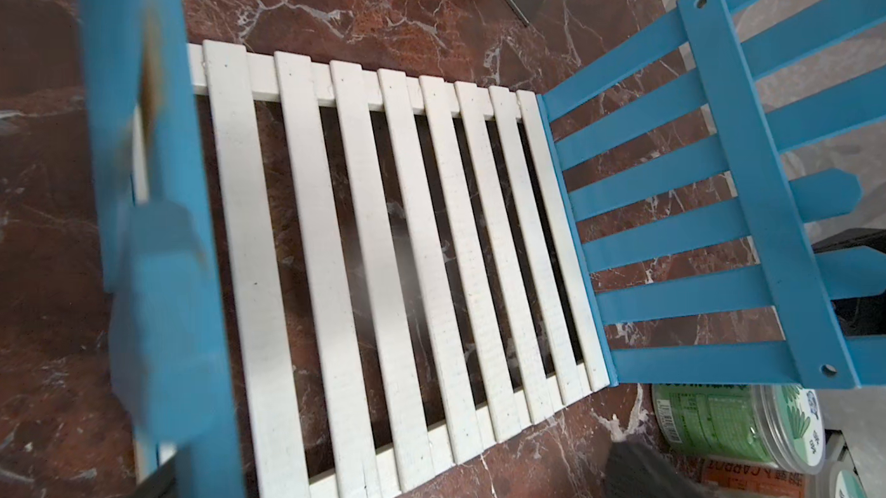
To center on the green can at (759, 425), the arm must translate right.
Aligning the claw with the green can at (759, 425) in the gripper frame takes 24 cm to the right and 16 cm down.
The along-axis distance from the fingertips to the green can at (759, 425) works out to 14 cm.
